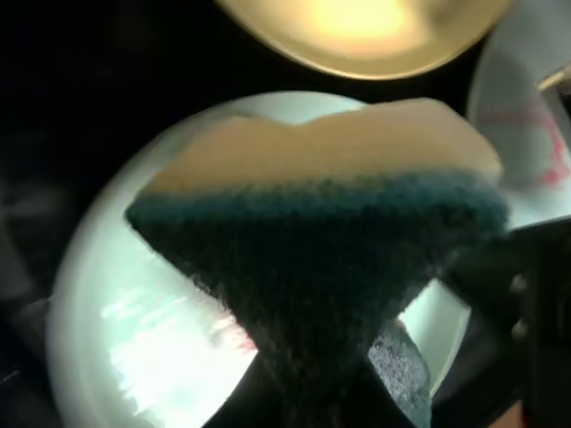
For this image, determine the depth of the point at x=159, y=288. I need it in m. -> approx. 0.158 metres
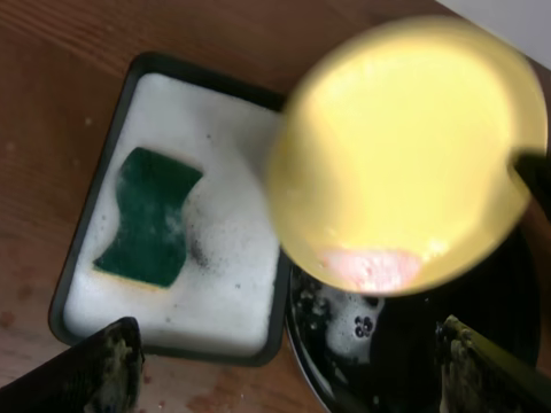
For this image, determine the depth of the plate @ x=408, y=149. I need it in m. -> approx. 0.235 metres
